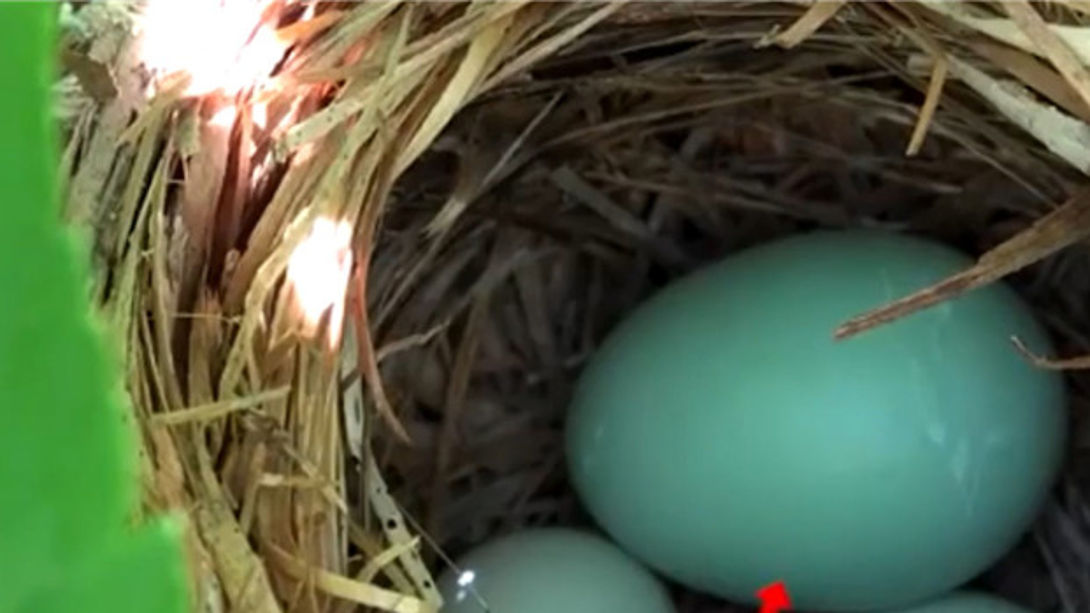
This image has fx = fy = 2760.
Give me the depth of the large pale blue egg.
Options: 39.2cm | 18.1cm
18.1cm

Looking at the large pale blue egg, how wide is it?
2.5cm.

